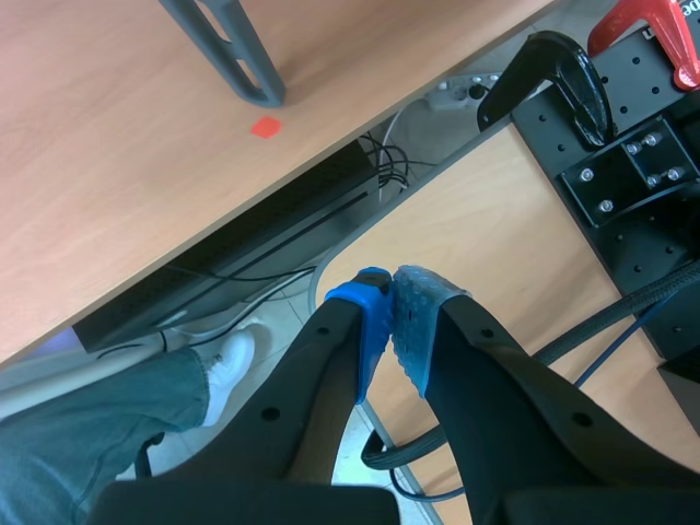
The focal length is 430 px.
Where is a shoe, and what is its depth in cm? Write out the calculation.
Position in the image: (232, 361)
Edge pixels: (209, 369), (235, 384)
Size in pixels = √((235 − 209)² + (384 − 369)²) = 30 px
True size ≈ 7.6 cm
Distance from the camera = focal length × true size ÷ size in pixels = 430 × 7.6 ÷ 30 = 108.9 cm
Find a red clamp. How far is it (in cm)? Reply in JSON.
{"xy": [604, 37], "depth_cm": 40.7}
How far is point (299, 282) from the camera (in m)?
1.139
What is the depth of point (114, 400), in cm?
79.6
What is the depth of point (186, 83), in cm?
41.1
